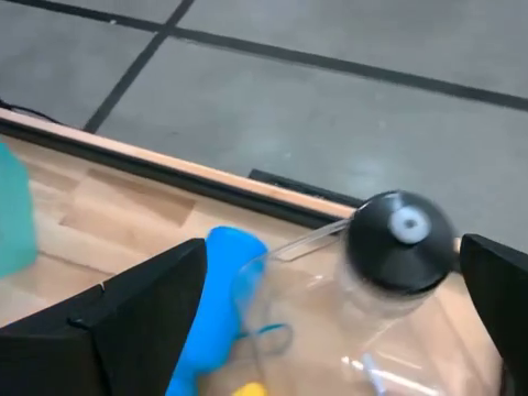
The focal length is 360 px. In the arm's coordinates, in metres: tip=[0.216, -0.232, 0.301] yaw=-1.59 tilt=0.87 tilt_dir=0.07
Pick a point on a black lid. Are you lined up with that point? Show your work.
Black lid: pixel (400, 233)
Where the gripper would land if lowered vertically: (350, 354)
Offset right in the image: about 0.039 m
Offset up in the image: about 0.061 m
Image right, in the arm's axes = (cos(yaw), sin(yaw)) = (cos(-1.59), sin(-1.59)) = (-0.019, -1.000)
Image up, in the arm's axes = (-sin(yaw), cos(yaw)) = (1.000, -0.019)
Move = offset right * image right + offset up * image up = 0.039 * (-0.019, -1.000) + 0.061 * (1.000, -0.019) = (0.060, -0.040) m
New position = tip + move = (0.216, -0.232) + (0.060, -0.040) = (0.276, -0.272) m
Length of the move = sqrt(0.060^2 + (-0.040)^2) = 0.072 m
Lined up (within 0.02 m)? 0.072 >= 0.02, so no
